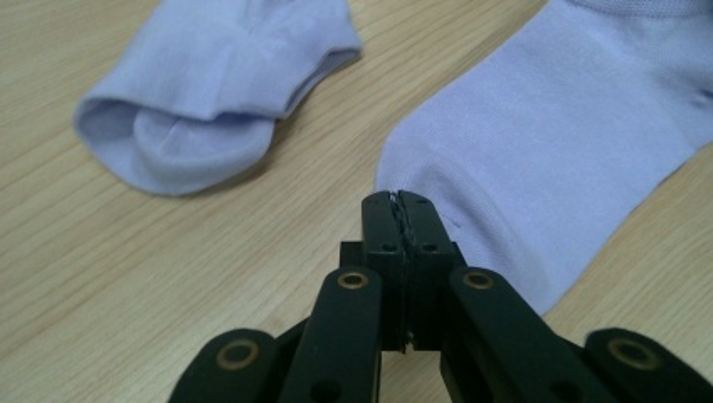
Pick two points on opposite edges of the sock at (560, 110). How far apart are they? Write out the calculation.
Actual span ≈ 8.2 cm
Edge pixels: (498, 50), (647, 193)
Apparent span = sqrt((647 - 498)^2 + (193 - 50)^2) = 207 px
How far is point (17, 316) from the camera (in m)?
0.130
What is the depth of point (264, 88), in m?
0.149
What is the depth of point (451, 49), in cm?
17.7
